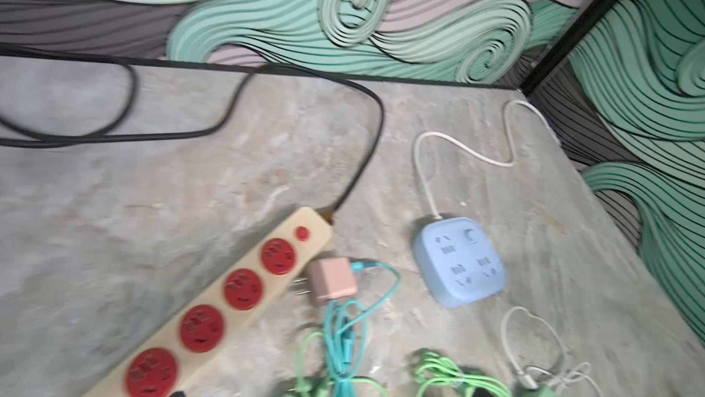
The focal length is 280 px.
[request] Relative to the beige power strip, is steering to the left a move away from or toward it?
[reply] toward
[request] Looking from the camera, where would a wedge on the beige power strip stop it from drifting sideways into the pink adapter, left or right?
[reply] right
